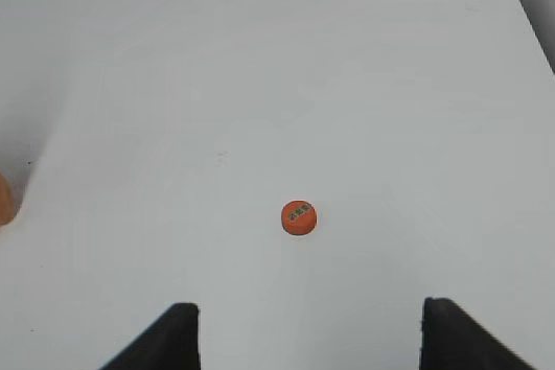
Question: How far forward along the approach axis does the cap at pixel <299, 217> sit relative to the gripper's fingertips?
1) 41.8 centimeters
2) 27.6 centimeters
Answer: 2

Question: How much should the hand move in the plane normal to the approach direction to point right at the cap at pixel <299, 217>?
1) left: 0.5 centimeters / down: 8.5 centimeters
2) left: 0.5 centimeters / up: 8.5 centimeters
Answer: 1

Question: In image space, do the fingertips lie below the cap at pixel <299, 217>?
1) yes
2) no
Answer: 1

